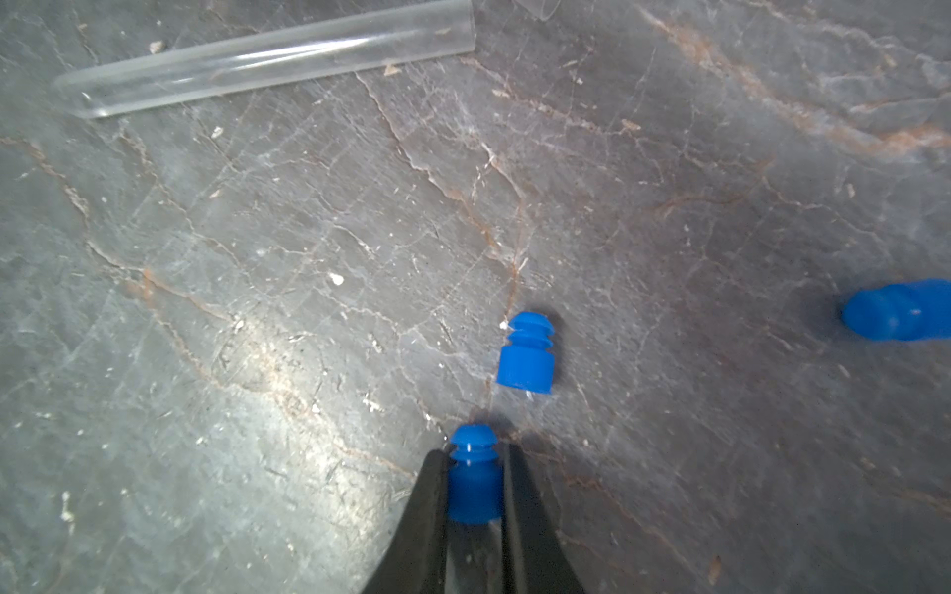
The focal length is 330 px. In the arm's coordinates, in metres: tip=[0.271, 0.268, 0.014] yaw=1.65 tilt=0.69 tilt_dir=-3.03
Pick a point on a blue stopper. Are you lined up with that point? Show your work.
Blue stopper: pixel (473, 489)
Where the gripper would land if lowered vertically: (470, 477)
Offset right in the image ≈ 0.001 m
Offset up in the image ≈ 0.000 m
Image right, in the arm's axes = (cos(yaw), sin(yaw)) = (cos(1.65), sin(1.65)) = (-0.079, 0.997)
Image up, in the arm's axes = (-sin(yaw), cos(yaw)) = (-0.997, -0.079)
Move = offset right · image right + offset up · image up = 0.001 · (-0.079, 0.997) + 0.000 · (-0.997, -0.079) = (0.000, 0.001) m
Goal = tip + move = (0.271, 0.268) + (0.000, 0.001) = (0.271, 0.269) m
Length of the move = √(0.000² + 0.001²) = 0.001 m
Lined up (within 0.02 m)? 0.001 < 0.02, so yes
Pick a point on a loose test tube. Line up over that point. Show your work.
Loose test tube: pixel (268, 56)
Where the gripper would land if lowered vertically: (470, 477)
Offset right in the image ≈ -0.079 m
Offset up in the image ≈ 0.137 m
Image right, in the arm's axes = (cos(yaw), sin(yaw)) = (cos(1.65), sin(1.65)) = (-0.079, 0.997)
Image up, in the arm's axes = (-sin(yaw), cos(yaw)) = (-0.997, -0.079)
Move = offset right · image right + offset up · image up = -0.079 · (-0.079, 0.997) + 0.137 · (-0.997, -0.079) = (-0.130, -0.090) m
Goal = tip + move = (0.271, 0.268) + (-0.130, -0.090) = (0.141, 0.178) m
Length of the move = √((-0.130)² + (-0.090)²) = 0.158 m
Already lined up (within 0.02 m)? 0.158 ≥ 0.02, so no
